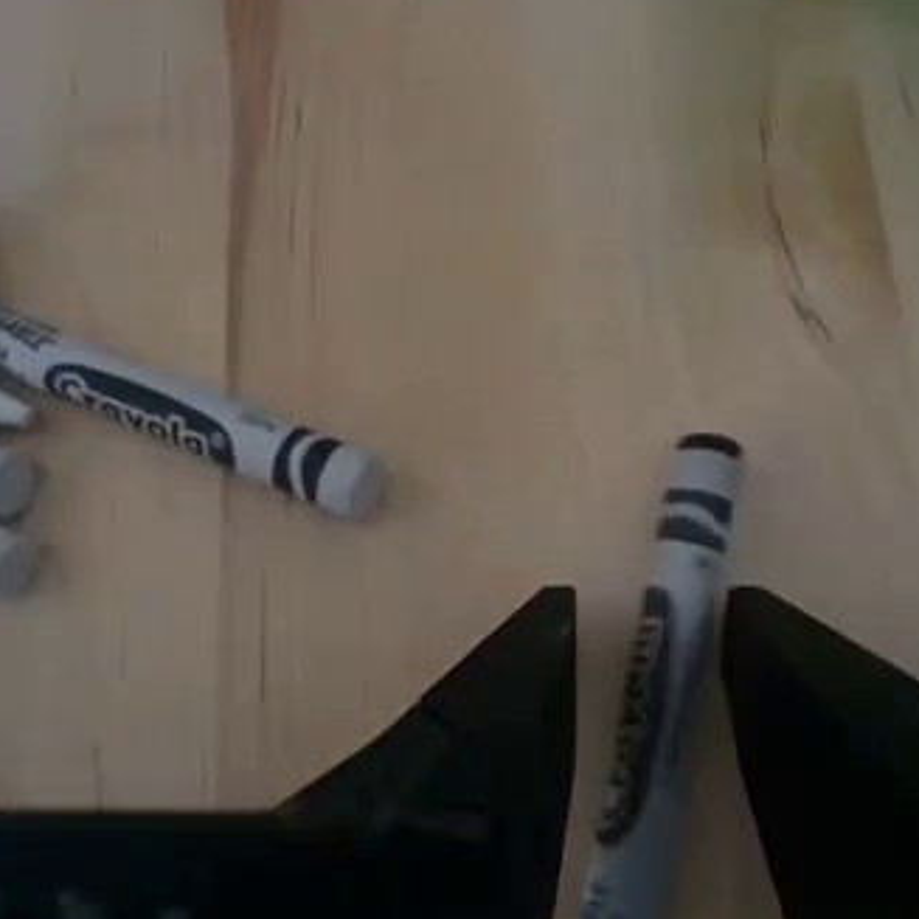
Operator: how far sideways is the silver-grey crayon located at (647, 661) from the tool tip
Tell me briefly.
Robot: 0.3 centimeters left, approximately.
